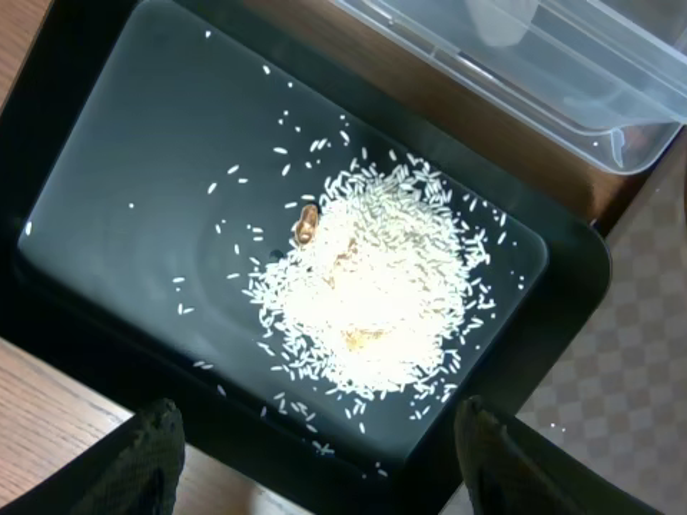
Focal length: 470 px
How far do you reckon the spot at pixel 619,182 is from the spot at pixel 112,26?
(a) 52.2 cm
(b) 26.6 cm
b

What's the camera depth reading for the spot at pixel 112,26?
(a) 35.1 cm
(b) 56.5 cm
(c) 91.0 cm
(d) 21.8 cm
d

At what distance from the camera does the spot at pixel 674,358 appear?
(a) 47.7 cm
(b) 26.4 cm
b

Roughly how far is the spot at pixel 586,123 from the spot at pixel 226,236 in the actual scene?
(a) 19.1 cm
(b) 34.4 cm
a

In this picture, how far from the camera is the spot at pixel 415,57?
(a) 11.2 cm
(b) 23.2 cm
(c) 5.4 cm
b

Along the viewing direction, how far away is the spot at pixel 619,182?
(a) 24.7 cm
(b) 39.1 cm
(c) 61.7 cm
a

